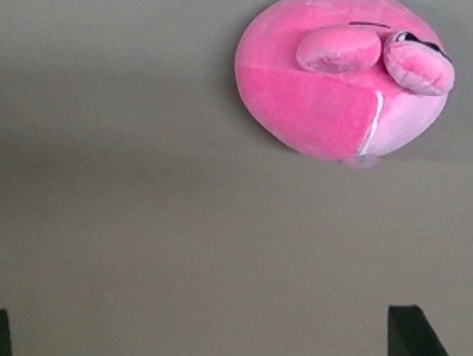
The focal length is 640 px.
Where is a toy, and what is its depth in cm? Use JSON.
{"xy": [343, 72], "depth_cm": 47.7}
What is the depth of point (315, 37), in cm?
46.2
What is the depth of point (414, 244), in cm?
66.8
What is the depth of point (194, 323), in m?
0.691
